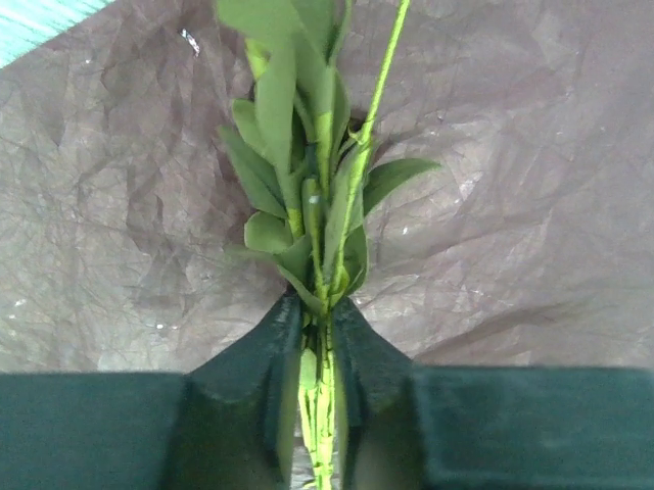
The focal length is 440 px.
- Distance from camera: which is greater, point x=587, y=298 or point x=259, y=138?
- Point x=587, y=298
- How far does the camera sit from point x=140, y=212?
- About 121 mm
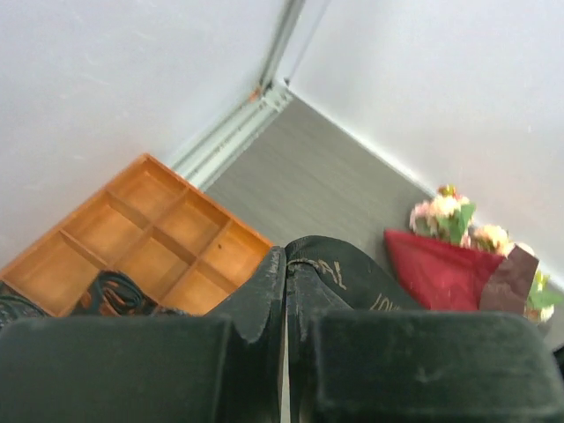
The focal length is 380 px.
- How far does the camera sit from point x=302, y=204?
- About 714 mm
